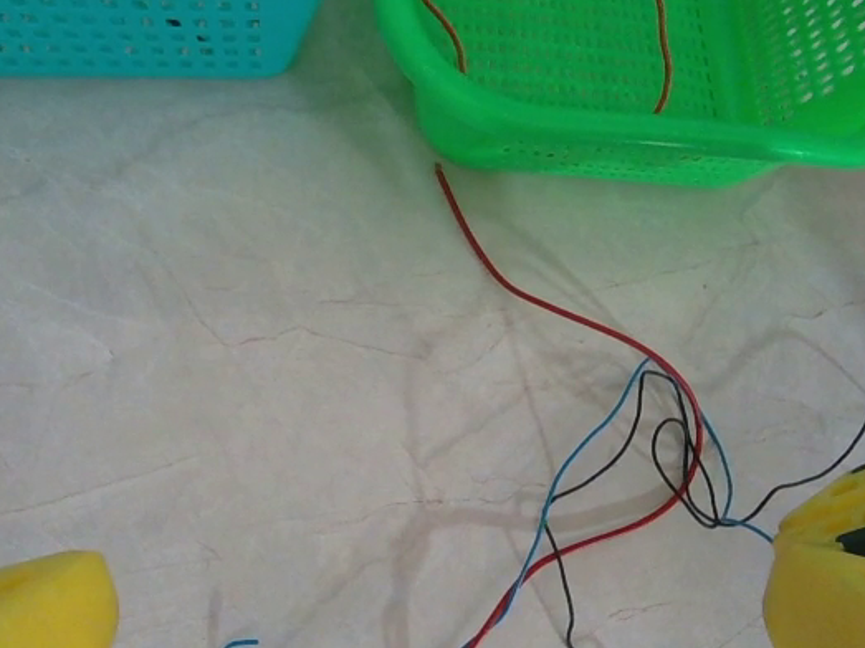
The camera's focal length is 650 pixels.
If this photo were placed immediately to the left of another photo, would the teal basket at (4,7) be closer to the join than to this photo's outer edge?
=> no
If the wrist turned the camera toward the teal basket at (4,7), would it be turning left or right?
=> left
